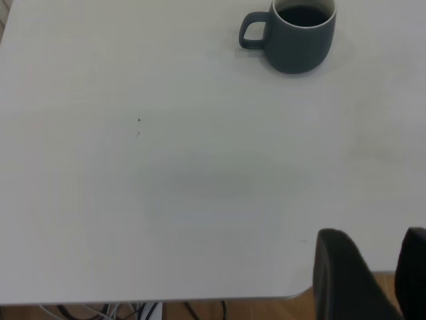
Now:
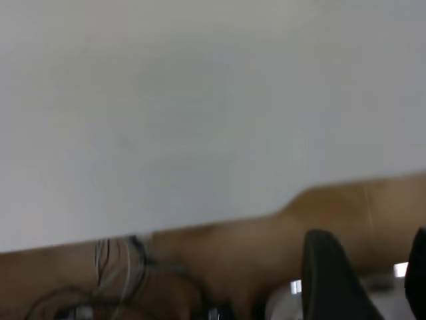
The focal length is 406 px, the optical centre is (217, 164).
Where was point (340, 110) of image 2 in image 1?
[363, 196]
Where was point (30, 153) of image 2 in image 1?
[62, 208]
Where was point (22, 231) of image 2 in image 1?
[37, 283]
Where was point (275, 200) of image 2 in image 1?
[295, 278]
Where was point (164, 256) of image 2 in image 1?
out of view
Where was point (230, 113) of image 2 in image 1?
[256, 188]
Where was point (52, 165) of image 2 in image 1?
[80, 221]
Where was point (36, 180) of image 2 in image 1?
[62, 233]
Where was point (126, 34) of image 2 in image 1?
[168, 112]
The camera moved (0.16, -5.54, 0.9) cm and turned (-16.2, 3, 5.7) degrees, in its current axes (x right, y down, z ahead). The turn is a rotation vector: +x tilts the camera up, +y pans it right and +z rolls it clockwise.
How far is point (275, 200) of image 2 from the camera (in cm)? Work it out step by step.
Match in image 1: (295, 278)
Lens distortion: small
Corrected for the turn = (295, 278) rotated by (16.2, -3, -5.7) degrees = (276, 153)
Parallax in y = 153 − 200 = -47 px
Pixels from centre = 153 − 164 = -11 px
Depth = (focal length × move down − pixels from centre × move ahead) / parallax = (406 × (-5.54) − (-11) × 0.9) / (-47) = (-2249.24 − (-9.9)) / (-47) = -2239.34 / (-47) = 47.6 cm
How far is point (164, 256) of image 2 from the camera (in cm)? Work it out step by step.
Match in image 1: out of view, so can't triangulate
Estimated depth ≈ 100.3 cm
